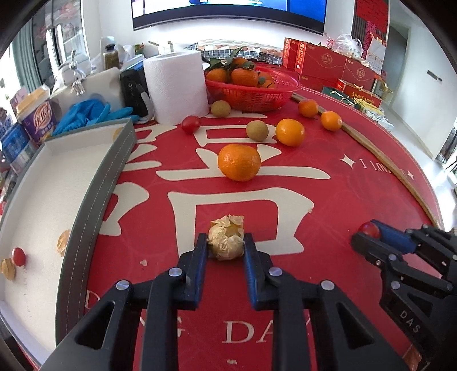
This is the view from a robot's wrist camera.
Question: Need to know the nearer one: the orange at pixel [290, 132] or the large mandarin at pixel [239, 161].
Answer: the large mandarin

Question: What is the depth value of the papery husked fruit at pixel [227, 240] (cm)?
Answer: 10.7 cm

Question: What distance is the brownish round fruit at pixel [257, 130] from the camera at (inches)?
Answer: 7.4 in

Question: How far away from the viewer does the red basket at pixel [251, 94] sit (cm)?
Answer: 20.8 cm

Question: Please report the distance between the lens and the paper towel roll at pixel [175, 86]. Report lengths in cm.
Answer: 18.3 cm

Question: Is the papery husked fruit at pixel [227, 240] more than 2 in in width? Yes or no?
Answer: no

